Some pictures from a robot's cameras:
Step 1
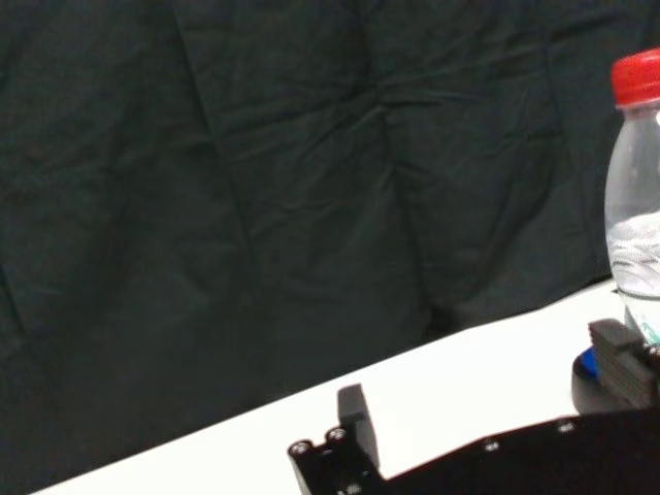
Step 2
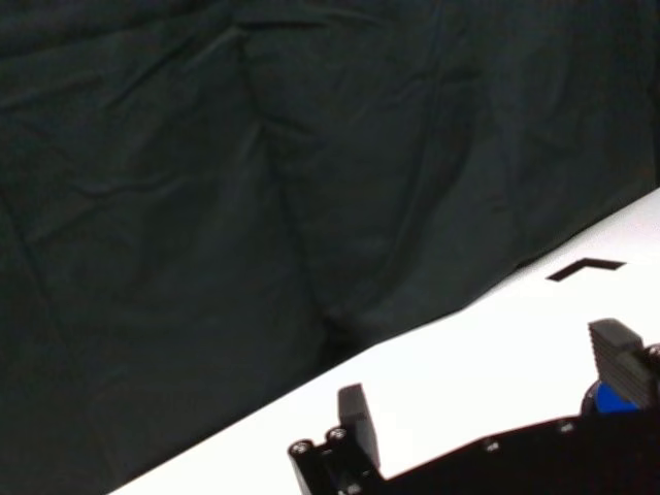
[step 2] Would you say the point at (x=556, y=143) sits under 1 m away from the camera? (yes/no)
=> yes
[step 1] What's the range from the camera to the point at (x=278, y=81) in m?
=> roughly 0.55 m
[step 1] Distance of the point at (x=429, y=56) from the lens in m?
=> roughly 0.60 m
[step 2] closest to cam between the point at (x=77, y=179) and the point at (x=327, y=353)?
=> the point at (x=77, y=179)
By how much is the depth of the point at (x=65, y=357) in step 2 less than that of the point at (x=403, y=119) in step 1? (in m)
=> 0.25 m
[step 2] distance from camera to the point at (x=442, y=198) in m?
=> roughly 0.48 m
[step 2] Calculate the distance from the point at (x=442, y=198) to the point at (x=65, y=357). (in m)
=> roughly 0.29 m
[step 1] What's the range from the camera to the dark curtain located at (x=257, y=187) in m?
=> roughly 0.56 m
